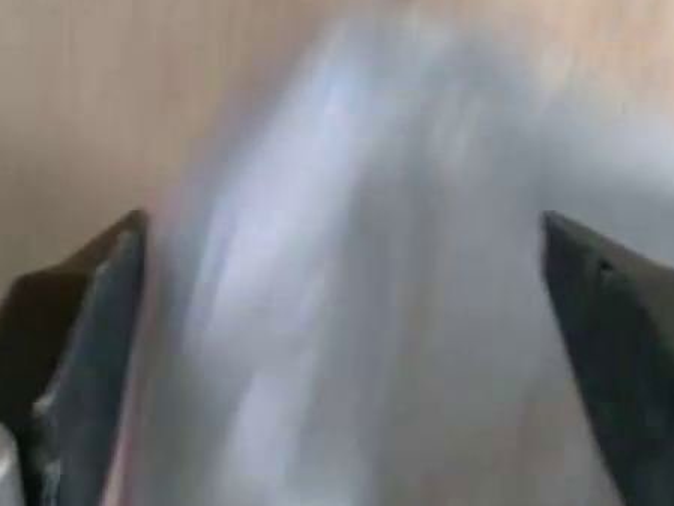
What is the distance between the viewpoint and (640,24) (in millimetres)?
631

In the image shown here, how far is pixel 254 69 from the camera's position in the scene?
0.45 m

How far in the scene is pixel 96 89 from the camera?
1.312ft

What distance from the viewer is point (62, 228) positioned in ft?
1.23

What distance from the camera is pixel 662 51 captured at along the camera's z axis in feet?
2.08

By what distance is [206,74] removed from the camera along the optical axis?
434 mm

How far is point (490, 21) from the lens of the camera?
557 mm

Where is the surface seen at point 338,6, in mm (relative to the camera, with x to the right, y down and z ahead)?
(0, -123, 490)

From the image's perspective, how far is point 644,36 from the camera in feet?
2.07

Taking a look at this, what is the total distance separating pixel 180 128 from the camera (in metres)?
0.42

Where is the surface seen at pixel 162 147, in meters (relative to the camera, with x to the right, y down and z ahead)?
(-0.100, -0.045, 0.413)

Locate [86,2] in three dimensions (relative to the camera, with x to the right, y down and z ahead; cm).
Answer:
(-14.3, -10.7, 40.7)
